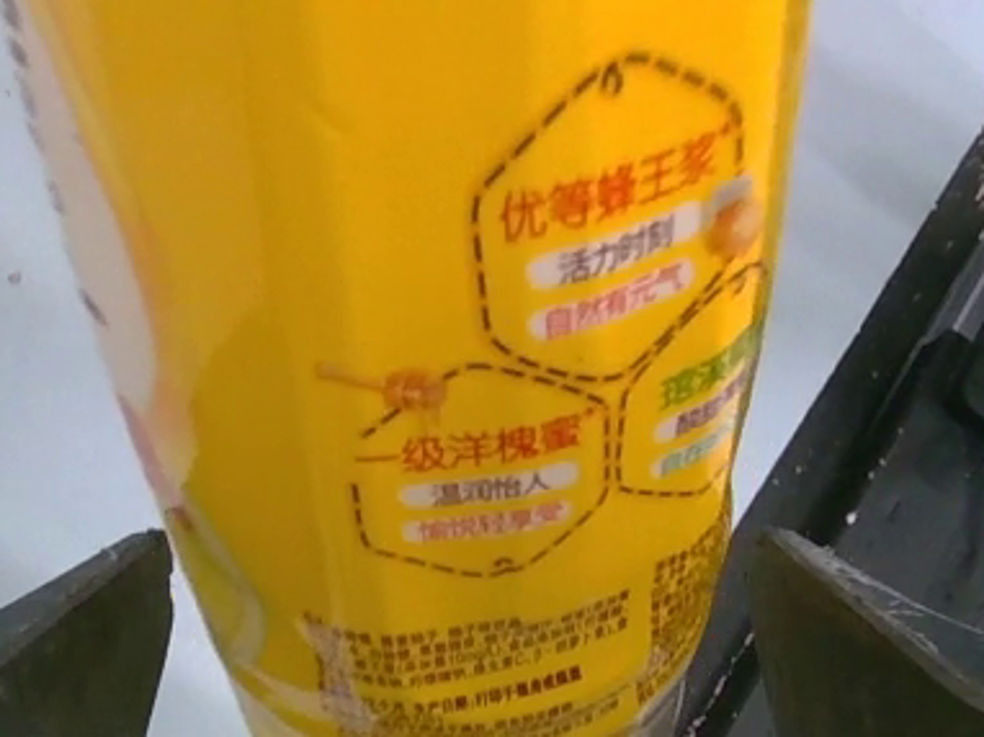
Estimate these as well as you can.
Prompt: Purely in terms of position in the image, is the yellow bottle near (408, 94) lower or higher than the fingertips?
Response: Higher.

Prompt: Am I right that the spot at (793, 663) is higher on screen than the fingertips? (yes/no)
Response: No.

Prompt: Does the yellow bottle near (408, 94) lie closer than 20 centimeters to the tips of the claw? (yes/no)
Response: Yes.

